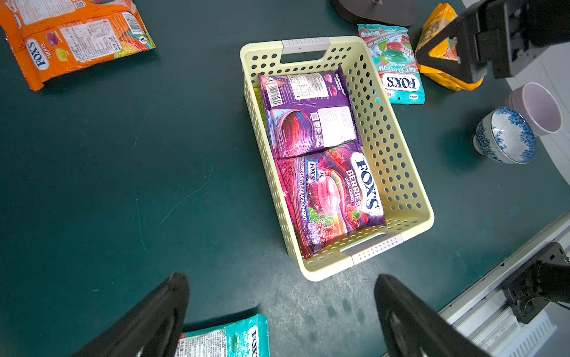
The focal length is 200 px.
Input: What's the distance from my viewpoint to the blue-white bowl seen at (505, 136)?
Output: 0.428 metres
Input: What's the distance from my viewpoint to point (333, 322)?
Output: 0.297 metres
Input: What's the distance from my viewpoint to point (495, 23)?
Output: 0.180 metres
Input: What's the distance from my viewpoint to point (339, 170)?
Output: 0.289 metres
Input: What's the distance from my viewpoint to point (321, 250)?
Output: 0.268 metres
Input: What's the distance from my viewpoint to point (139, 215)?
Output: 0.268 metres
